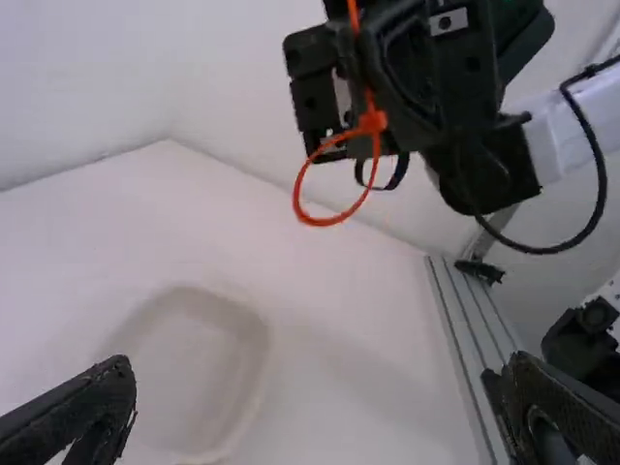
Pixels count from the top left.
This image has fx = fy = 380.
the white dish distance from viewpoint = 38.1 centimeters.
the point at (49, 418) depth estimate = 6.5 centimeters.
